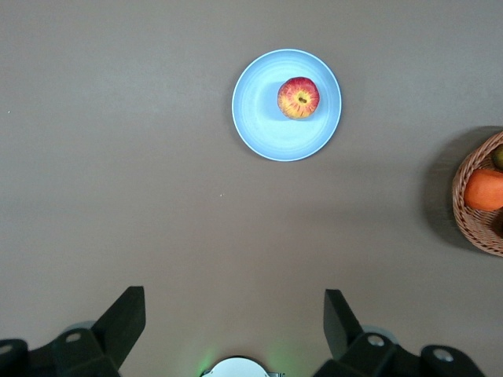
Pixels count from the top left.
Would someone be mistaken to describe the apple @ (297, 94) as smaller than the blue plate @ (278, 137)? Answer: no
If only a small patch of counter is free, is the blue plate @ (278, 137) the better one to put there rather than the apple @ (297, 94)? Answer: no
